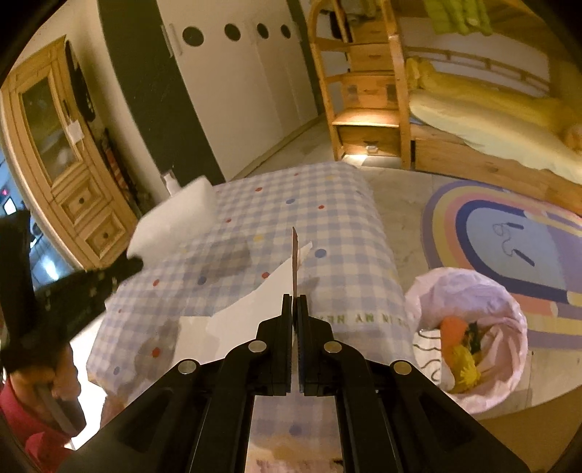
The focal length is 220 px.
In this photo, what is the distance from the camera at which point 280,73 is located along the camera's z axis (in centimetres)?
155.1

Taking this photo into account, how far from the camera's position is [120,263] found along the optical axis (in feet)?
0.537

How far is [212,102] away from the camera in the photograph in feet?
3.697

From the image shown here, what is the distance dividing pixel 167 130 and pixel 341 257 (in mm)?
1200

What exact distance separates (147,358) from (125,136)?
4.279 ft

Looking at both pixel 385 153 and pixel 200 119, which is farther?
pixel 385 153

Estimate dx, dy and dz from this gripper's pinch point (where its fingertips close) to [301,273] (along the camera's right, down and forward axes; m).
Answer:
(0.007, -0.007, 0.129)

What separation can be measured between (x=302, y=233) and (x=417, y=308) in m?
0.229

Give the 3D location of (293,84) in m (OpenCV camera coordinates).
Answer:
(-0.007, -1.577, 1.745)

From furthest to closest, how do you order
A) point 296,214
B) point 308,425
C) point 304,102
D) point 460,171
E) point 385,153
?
1. point 304,102
2. point 385,153
3. point 460,171
4. point 296,214
5. point 308,425

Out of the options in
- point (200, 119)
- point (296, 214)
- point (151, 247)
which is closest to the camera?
point (151, 247)

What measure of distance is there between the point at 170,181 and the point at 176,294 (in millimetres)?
284

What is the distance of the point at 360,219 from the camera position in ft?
1.023

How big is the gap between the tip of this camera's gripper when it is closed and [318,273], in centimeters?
12.6

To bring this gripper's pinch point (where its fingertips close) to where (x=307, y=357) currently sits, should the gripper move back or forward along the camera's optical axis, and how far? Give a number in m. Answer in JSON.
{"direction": "back", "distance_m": 0.054}

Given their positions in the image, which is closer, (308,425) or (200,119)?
(308,425)

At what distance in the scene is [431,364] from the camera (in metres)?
0.347

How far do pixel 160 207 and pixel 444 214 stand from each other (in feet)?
3.377

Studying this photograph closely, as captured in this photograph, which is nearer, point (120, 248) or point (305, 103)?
point (120, 248)

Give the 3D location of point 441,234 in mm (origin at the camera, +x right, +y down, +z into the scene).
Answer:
(591, -53, 765)

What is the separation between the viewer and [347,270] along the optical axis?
9.66 inches

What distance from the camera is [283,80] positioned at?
5.287 feet

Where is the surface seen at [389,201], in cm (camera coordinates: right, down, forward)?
(45.3, -22.1, 98.5)

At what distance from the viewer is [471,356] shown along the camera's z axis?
0.318m

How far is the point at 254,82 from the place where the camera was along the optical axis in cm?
134.9

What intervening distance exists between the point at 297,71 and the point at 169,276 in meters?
2.308

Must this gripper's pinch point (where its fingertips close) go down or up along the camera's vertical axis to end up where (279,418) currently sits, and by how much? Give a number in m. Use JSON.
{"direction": "down", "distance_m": 0.105}
